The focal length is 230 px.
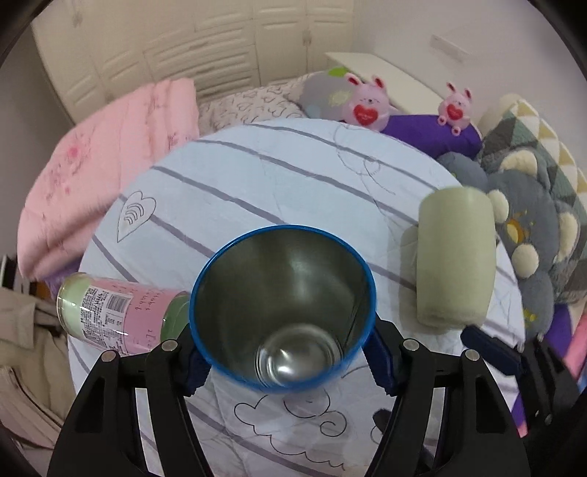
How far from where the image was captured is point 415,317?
16.3 centimetres

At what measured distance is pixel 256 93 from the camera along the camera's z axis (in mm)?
1120

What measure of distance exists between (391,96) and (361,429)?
1089 millimetres

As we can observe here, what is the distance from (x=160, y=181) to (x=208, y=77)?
1.590 metres

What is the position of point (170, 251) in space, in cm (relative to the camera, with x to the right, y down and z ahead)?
(-11.6, 1.0, 20.1)

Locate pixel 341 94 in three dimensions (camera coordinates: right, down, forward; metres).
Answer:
(0.231, -0.637, 0.810)

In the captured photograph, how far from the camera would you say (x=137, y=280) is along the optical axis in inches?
7.41

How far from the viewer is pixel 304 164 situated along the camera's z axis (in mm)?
244

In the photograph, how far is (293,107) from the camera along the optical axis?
3.294ft

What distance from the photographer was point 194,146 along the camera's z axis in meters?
0.271

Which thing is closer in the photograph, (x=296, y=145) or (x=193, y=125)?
(x=296, y=145)

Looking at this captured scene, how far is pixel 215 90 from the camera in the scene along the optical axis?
4.563ft

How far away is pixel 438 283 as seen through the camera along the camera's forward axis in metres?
0.133

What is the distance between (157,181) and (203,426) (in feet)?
0.892

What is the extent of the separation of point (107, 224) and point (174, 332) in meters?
0.206

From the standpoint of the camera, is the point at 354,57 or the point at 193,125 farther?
the point at 354,57

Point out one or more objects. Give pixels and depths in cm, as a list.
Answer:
- striped worktop (257,191): 23.0 cm
- blue cup (283,312): 12.1 cm

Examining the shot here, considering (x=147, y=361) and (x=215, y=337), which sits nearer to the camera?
(x=147, y=361)
